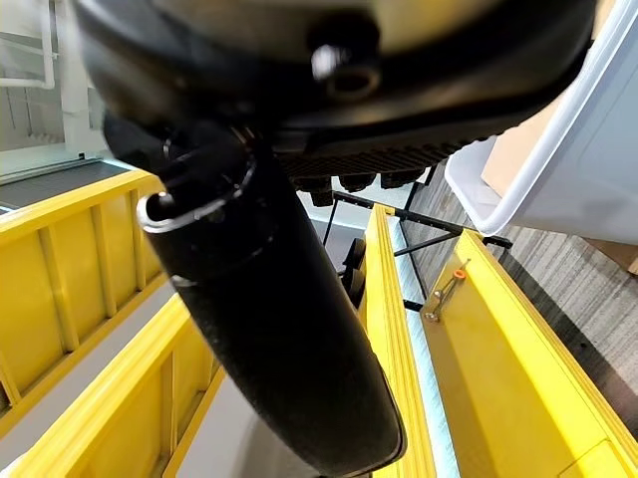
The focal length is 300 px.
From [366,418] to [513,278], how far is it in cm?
132.4

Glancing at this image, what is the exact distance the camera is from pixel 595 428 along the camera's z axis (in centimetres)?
52.8

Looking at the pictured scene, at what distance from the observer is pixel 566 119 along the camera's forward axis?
0.435 m

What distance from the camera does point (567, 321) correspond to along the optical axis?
881 mm

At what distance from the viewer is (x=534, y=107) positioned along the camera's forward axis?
0.059m

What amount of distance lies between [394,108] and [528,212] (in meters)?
0.568

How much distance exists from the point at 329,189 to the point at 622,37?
21.23 inches

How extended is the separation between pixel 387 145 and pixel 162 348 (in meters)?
0.490

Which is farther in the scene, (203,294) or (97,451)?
(97,451)

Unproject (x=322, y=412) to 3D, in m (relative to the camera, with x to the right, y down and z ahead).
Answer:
(0.001, 0.043, 0.077)

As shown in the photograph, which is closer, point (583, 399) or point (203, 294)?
point (203, 294)

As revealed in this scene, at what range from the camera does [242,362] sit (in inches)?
2.69

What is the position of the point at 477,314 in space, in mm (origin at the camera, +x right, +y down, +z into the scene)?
(528, 220, 993)

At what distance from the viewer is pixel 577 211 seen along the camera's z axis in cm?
50.8

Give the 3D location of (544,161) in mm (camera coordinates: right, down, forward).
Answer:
(350, -134, 461)

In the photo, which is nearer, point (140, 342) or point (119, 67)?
point (119, 67)

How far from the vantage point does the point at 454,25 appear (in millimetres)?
44

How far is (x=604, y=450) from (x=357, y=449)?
0.696 meters

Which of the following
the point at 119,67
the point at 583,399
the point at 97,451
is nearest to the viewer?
the point at 119,67

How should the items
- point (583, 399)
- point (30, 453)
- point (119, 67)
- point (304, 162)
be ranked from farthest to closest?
point (583, 399)
point (30, 453)
point (304, 162)
point (119, 67)

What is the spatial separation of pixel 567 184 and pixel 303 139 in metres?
0.592

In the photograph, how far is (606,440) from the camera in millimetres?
502

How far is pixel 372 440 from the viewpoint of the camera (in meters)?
0.090
